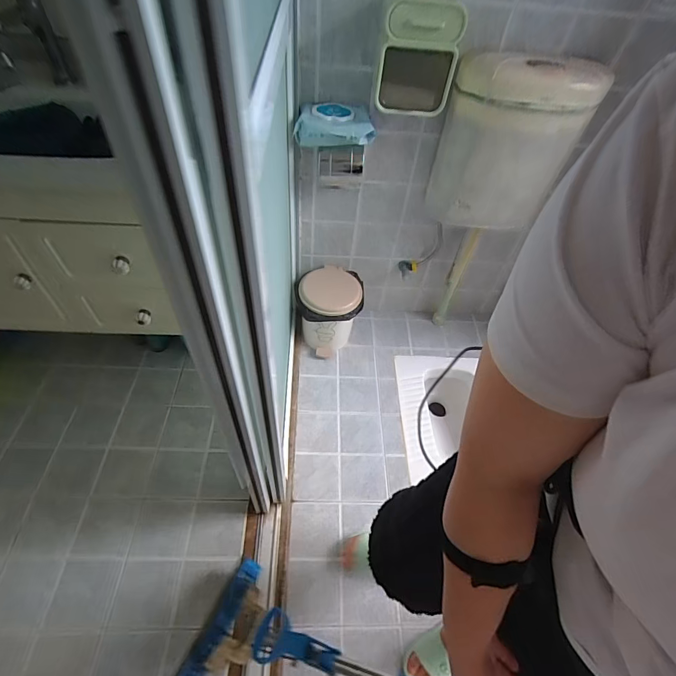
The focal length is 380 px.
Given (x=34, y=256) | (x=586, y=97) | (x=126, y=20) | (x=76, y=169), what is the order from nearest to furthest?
(x=126, y=20), (x=76, y=169), (x=34, y=256), (x=586, y=97)

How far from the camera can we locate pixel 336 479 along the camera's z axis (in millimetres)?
1164

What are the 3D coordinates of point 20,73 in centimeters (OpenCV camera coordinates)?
(-67.5, -56.2, 80.8)

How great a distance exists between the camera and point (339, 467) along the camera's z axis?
3.894ft

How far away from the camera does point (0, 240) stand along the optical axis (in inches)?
31.88

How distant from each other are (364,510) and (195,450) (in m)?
0.54

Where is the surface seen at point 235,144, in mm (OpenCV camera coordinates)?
(-277, -524, 1029)

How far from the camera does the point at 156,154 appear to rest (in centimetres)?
30.2

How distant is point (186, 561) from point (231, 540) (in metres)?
0.12

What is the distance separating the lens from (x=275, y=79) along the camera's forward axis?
2.791 ft

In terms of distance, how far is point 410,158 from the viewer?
109.5 centimetres

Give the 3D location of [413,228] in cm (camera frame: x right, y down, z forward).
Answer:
(26.2, -38.0, 131.6)

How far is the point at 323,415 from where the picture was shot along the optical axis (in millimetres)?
1292

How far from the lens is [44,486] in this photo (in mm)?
1047

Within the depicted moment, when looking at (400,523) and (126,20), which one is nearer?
(126,20)

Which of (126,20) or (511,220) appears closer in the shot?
(126,20)

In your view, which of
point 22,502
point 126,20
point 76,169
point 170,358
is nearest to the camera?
point 126,20

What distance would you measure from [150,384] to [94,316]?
36.0 centimetres

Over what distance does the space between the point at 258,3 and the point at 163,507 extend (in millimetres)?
1179

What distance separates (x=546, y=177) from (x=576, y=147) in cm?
13.7

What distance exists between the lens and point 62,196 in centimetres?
74.1

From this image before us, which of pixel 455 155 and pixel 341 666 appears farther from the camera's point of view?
pixel 455 155

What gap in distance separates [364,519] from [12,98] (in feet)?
4.47
